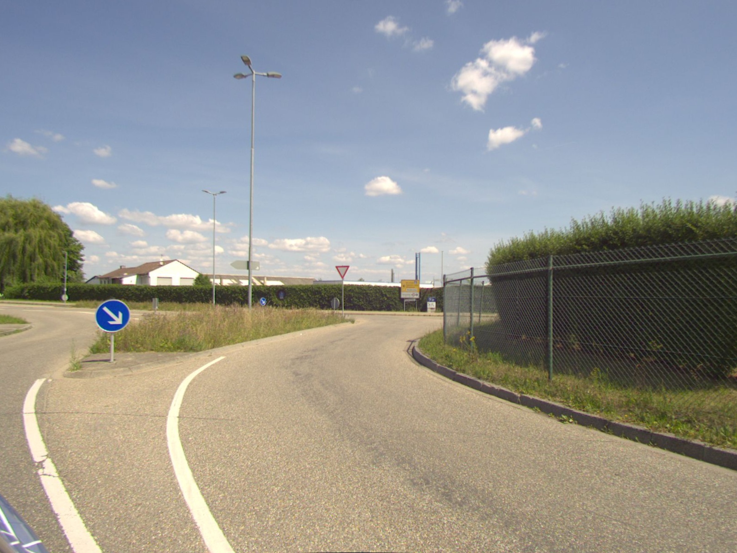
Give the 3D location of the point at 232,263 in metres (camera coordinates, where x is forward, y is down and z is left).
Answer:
(17.97, -0.51, 5.37)

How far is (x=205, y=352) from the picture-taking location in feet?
35.7

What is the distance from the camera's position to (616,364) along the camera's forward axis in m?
8.20

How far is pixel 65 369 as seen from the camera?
862 cm

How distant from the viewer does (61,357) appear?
10709mm

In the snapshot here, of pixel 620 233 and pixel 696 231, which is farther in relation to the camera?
pixel 620 233

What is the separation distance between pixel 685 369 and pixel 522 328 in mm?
4653

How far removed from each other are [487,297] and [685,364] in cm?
3580

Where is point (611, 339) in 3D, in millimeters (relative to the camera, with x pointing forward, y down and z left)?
(8593, 1140, -4472)

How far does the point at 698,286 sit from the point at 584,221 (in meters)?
2.22

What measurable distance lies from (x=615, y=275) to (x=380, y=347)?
7.47 m

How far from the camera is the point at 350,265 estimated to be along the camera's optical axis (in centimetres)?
2574

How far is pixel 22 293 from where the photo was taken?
221 feet

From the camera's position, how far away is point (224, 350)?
38.1ft

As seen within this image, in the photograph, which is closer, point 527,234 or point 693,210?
point 693,210

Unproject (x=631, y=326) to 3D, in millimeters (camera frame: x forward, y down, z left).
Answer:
(8129, 838, -4587)

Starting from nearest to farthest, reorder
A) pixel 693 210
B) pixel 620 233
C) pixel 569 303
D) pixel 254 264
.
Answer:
pixel 693 210 → pixel 620 233 → pixel 569 303 → pixel 254 264

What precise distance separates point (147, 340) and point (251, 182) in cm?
911

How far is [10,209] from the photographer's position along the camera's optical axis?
7250cm

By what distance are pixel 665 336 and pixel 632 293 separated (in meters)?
0.83

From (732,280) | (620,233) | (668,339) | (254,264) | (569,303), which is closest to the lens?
(732,280)

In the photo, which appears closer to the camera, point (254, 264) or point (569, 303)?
point (569, 303)

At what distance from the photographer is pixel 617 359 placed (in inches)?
332
